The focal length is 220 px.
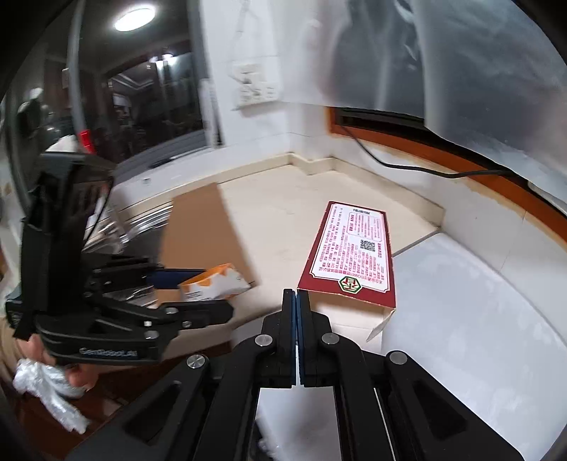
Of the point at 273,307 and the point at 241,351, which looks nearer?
the point at 241,351

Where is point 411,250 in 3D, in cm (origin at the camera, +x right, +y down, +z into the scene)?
(17.5, 1.0, 27.6)

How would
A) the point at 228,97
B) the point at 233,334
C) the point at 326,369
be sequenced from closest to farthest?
the point at 326,369
the point at 233,334
the point at 228,97

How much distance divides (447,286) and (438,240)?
0.096 m

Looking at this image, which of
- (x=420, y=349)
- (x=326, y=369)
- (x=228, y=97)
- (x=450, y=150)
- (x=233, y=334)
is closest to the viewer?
(x=326, y=369)

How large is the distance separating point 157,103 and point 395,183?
33.04 inches

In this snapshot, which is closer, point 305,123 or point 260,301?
point 260,301

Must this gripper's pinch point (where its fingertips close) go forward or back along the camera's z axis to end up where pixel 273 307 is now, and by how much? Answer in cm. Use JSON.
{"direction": "forward", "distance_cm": 10.5}

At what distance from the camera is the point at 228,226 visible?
1.273 ft

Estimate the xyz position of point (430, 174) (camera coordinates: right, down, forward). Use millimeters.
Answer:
(281, -138, 353)

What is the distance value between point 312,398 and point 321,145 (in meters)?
0.639

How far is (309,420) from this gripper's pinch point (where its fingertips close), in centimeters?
10.9

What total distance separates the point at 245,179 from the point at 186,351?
1.694ft

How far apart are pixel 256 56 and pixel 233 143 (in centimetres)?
33.0

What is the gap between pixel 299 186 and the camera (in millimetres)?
507

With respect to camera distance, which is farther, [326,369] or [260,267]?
[260,267]

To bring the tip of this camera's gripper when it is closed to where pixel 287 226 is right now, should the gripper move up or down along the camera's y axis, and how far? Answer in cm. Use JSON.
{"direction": "up", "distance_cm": 6.6}

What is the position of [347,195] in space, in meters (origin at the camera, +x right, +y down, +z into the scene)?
(0.123, -0.100, 0.440)

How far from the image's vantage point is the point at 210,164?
26.34 inches

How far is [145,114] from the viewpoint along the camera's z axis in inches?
22.72

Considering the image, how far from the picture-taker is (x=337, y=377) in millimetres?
63

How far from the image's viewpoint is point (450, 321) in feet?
0.584

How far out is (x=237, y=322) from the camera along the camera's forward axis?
8.78 inches

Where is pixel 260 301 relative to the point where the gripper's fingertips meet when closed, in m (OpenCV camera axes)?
(-0.033, 0.030, 0.115)

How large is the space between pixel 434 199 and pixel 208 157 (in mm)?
664

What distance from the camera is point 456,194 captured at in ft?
1.016

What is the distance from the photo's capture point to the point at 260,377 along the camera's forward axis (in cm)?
6.5
